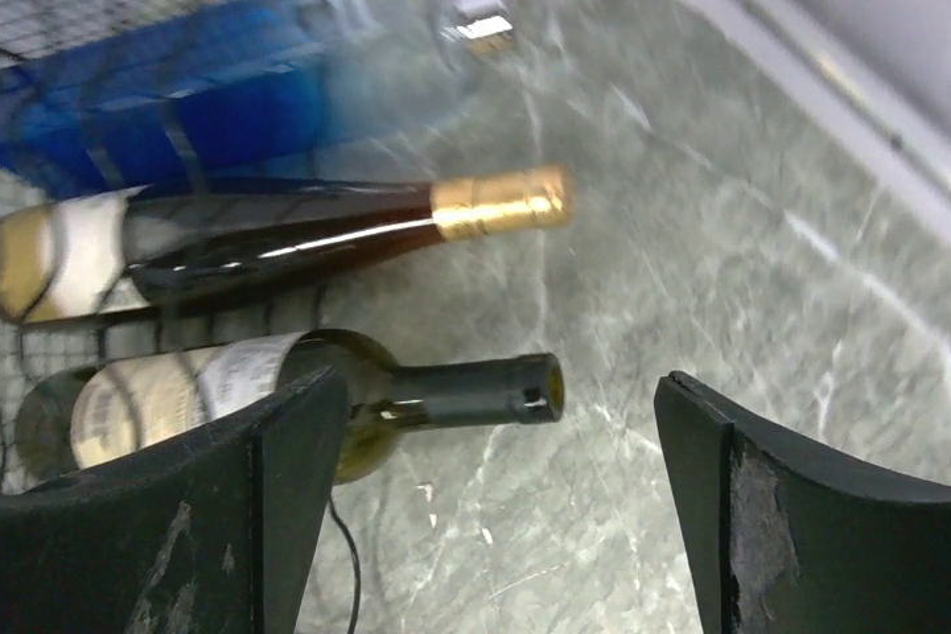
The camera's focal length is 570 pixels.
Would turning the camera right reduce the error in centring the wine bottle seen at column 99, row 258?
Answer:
no
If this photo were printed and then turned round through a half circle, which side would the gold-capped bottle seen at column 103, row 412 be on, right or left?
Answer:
right
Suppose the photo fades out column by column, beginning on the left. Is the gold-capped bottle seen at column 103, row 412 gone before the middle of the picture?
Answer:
yes
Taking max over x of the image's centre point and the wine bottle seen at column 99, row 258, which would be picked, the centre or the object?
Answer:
the centre
